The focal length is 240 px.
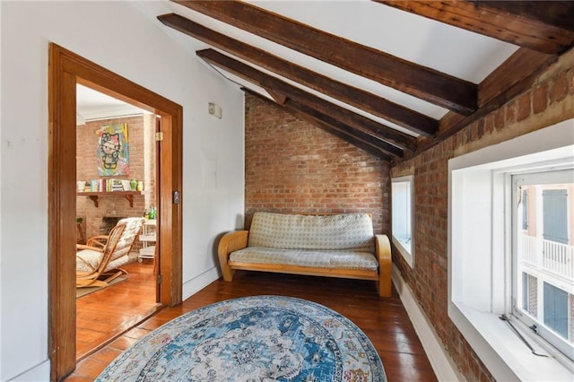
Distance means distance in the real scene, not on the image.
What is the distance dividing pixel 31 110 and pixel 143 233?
10.8 ft

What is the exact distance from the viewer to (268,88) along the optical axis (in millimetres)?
2645

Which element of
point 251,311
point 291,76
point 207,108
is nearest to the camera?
point 291,76

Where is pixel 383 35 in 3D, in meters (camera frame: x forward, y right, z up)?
(1.03, 0.42, 0.68)

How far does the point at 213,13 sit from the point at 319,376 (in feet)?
7.84

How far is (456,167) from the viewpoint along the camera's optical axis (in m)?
1.33

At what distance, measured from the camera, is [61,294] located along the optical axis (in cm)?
149

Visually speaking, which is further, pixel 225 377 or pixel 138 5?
pixel 138 5

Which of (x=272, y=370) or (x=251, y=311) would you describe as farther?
(x=251, y=311)

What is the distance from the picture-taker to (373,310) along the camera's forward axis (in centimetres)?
235

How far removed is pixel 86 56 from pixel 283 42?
1.44 meters

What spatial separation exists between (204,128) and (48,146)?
5.46ft

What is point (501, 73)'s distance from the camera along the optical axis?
0.90m

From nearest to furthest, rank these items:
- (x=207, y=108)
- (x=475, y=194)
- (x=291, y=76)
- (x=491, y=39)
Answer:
(x=491, y=39) < (x=475, y=194) < (x=291, y=76) < (x=207, y=108)

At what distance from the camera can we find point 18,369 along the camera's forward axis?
1.31 metres

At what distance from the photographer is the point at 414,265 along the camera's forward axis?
2166 millimetres

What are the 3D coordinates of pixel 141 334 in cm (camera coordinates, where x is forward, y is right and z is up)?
(195, -120, -118)

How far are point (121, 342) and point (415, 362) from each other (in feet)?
7.15

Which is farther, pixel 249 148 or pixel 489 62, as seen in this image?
pixel 249 148

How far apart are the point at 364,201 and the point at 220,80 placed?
2.78 m

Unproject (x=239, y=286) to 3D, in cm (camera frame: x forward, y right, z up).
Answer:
(298, -59, -120)

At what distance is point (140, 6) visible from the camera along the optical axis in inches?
80.7

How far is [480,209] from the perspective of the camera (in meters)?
1.30
